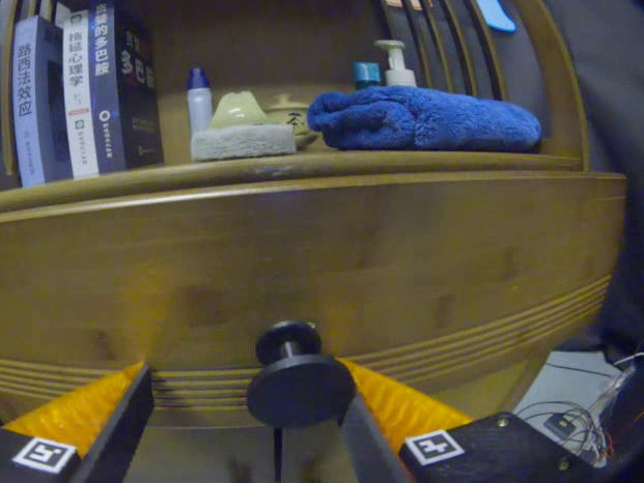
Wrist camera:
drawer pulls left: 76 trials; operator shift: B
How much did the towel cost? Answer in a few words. Can't tell from the photo.
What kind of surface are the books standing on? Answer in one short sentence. The books are standing on a wooden shelf.
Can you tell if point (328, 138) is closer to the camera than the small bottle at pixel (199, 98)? Yes.
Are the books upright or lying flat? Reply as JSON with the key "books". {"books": "upright"}
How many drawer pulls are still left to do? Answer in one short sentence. There are 76 trials left.
